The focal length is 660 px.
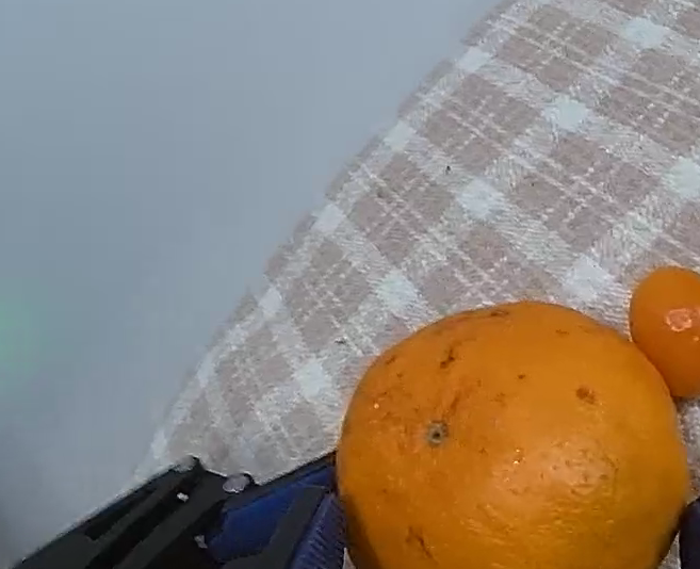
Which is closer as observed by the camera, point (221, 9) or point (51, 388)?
point (221, 9)

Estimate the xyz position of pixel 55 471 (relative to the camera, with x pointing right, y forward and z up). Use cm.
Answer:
(-14.0, 27.5, -8.1)

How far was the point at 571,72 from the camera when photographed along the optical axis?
0.649 ft

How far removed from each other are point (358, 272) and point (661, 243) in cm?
10.4

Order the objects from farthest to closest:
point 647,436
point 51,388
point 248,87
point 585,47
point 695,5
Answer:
1. point 51,388
2. point 248,87
3. point 585,47
4. point 695,5
5. point 647,436

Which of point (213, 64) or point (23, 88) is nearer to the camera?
point (23, 88)

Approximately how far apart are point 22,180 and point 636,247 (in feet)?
0.650

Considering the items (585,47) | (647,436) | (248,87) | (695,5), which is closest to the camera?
(647,436)

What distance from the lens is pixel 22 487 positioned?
27.1 cm

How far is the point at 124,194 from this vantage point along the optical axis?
229mm

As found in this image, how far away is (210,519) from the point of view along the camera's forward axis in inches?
6.32

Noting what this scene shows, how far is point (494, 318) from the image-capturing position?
12.2cm

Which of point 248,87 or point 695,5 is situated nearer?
point 695,5

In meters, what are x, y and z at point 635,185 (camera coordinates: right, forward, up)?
(0.076, 0.165, 0.028)

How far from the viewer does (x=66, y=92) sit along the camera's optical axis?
7.88 inches

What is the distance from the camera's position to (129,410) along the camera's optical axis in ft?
0.903

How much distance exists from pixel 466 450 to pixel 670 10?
162mm

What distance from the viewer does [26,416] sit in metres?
0.255

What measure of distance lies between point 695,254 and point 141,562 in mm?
158

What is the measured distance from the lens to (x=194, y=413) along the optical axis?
0.843 ft

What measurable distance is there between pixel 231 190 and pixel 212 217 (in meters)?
0.013

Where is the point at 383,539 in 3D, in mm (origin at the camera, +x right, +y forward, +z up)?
(5, 111, -45)

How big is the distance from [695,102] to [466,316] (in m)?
0.099
